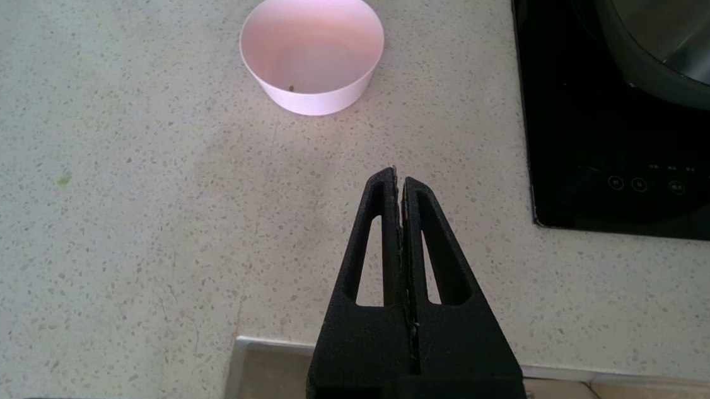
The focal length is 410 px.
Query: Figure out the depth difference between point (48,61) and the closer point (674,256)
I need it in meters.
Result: ~0.084 meters
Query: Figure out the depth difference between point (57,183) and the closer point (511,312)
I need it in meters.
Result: ~0.044 meters
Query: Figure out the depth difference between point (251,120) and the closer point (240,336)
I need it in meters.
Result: ~0.072 meters
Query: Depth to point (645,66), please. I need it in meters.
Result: ~0.330 meters
